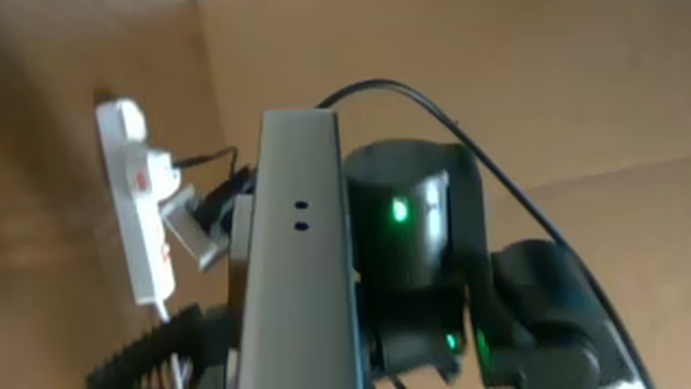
Which one's nearer, the surface at (542, 379) or the surface at (9, 16)?

the surface at (542, 379)

Where along the depth axis is the surface at (140, 172), counting from the camera?

~69.5 centimeters

The surface at (287, 83): how much farther than the surface at (142, 94)?

~26.7 centimeters

please estimate depth for the surface at (205, 20)

~110.9 centimeters

quick q: the surface at (542, 7) under 200 centimeters from the cam? (Y/N)

Y

